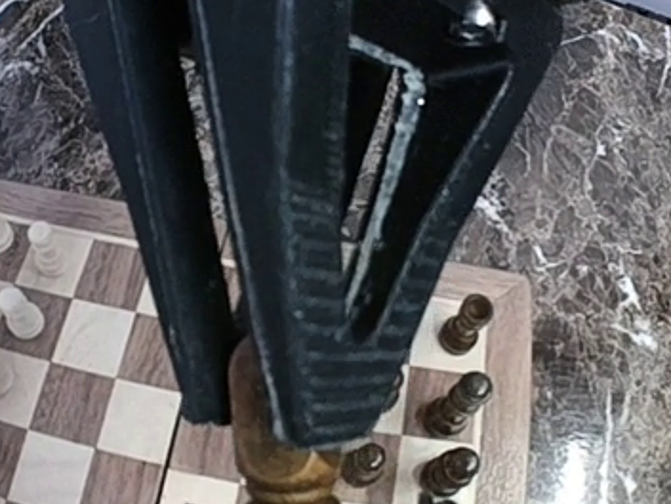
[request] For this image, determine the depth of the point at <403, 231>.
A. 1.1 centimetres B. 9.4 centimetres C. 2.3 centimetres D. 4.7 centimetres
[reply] B
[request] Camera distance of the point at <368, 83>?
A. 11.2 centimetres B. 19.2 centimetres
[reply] A
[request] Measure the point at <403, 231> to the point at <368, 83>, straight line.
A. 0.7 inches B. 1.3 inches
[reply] B
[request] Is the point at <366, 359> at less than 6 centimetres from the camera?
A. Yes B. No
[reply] B
